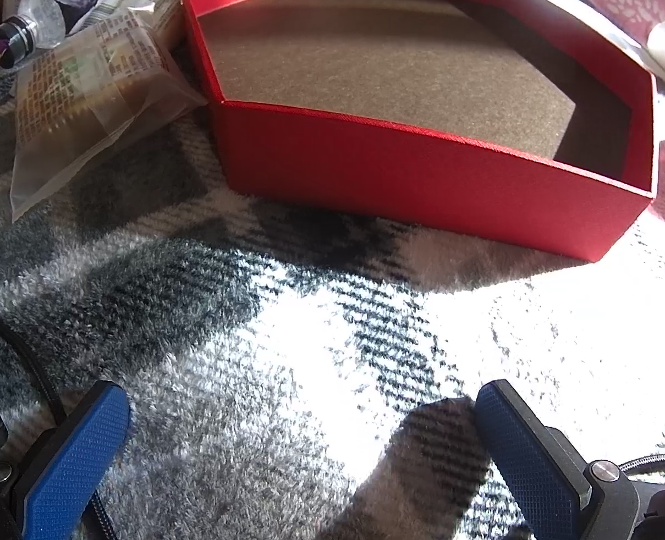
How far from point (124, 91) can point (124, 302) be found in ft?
0.320

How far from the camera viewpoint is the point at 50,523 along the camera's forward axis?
1.88 inches

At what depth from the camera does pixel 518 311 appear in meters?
0.125

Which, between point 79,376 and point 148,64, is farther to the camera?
point 148,64

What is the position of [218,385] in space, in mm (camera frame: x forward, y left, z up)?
(103, 33, -35)

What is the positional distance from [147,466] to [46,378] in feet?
0.157

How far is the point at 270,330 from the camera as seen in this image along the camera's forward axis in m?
0.114

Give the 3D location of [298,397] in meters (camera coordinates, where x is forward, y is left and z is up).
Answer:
(0.104, 0.009, -0.037)

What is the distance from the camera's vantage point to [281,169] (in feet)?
0.405

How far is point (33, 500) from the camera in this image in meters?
0.045

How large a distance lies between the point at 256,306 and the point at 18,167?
0.136m

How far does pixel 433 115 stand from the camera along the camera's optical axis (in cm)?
16.9

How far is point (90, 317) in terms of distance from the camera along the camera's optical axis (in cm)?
10.8

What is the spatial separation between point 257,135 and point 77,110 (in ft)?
0.320

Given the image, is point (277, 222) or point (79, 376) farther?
point (277, 222)

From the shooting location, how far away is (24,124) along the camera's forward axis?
127 mm

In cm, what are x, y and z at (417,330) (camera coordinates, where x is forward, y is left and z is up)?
(11.8, -2.8, -2.0)

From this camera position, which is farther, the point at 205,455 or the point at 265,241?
the point at 265,241

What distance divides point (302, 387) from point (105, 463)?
6.2cm

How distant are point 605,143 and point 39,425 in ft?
1.035

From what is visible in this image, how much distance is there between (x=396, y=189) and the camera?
4.88 inches
